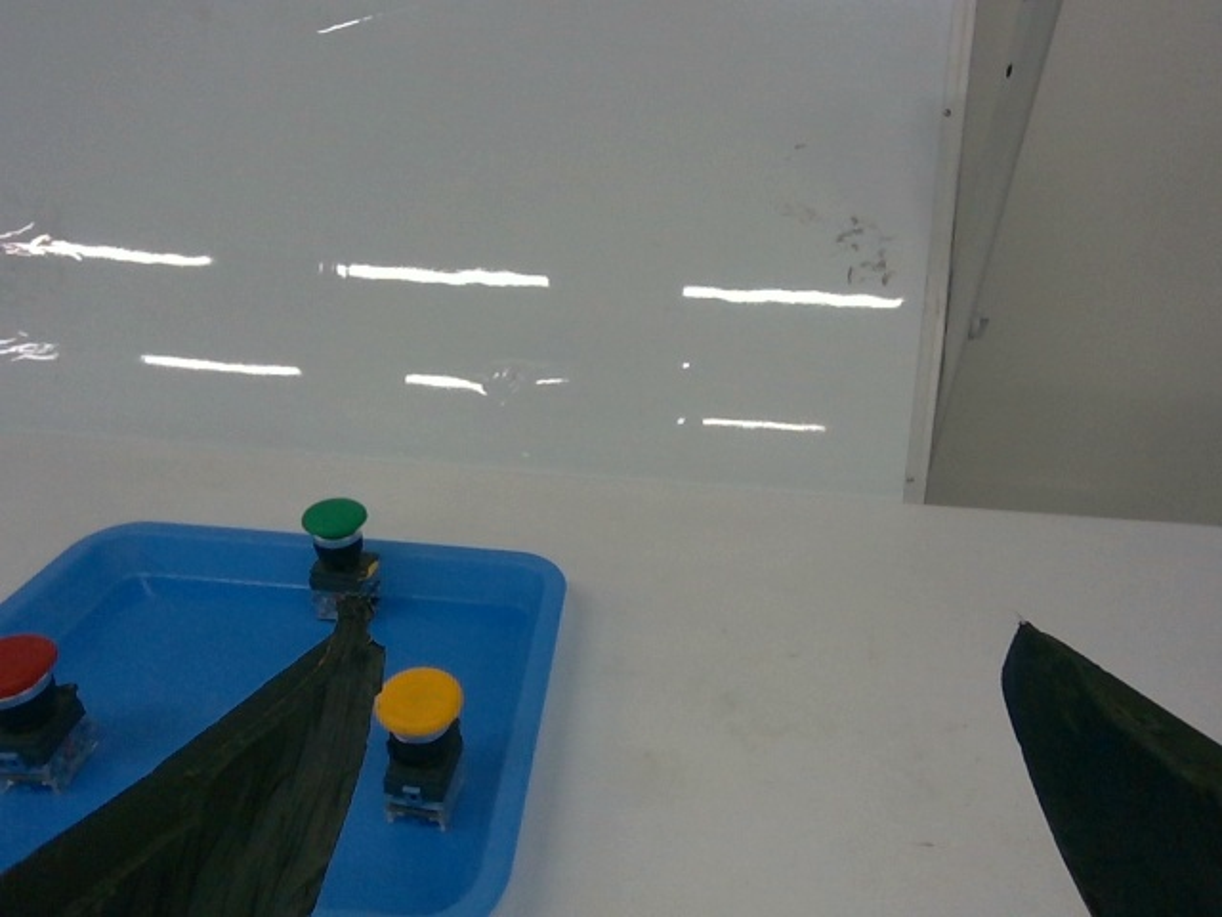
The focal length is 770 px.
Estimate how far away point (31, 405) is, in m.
0.702
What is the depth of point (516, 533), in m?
0.589
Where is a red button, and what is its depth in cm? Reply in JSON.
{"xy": [31, 648], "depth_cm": 35.7}
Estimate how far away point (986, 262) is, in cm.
63.0
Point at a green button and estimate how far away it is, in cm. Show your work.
Location: (337, 516)
Endpoints: (302, 519), (365, 519)
Size in the image = 365 − 302 = 63 px
Physical size ≈ 3.8 cm
Depth = focal length × physical size ÷ size in the image = 770 × 3.8 ÷ 63 = 46.4 cm
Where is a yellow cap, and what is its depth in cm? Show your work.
Location: (417, 705)
Endpoints: (391, 730), (448, 674)
Size in the image = √((448 − 391)² + (730 − 674)²) = 80 px
Physical size ≈ 3.5 cm
Depth = focal length × physical size ÷ size in the image = 770 × 3.5 ÷ 80 = 33.7 cm
